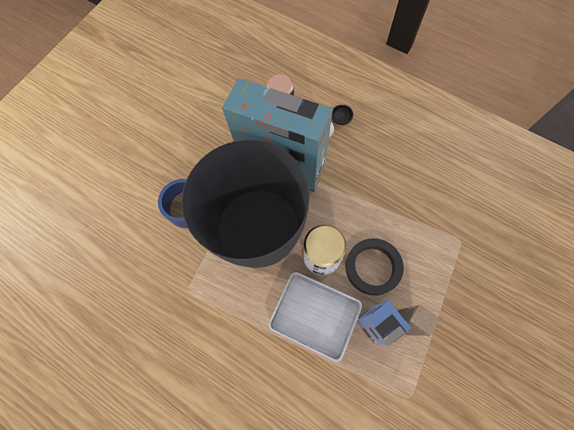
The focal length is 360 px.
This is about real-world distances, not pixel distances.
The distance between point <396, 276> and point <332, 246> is 15.8 cm.
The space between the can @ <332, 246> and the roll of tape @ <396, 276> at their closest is 1.1 cm.
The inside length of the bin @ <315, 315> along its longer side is 13.4 cm.
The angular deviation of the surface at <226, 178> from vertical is 7°.
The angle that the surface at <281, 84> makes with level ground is 0°.
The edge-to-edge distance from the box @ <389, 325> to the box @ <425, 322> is 0.4 cm.
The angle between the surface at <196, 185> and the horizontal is 87°.
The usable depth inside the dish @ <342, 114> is 1.0 cm.
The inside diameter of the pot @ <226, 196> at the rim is 20.2 cm.
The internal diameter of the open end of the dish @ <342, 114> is 4.4 cm.
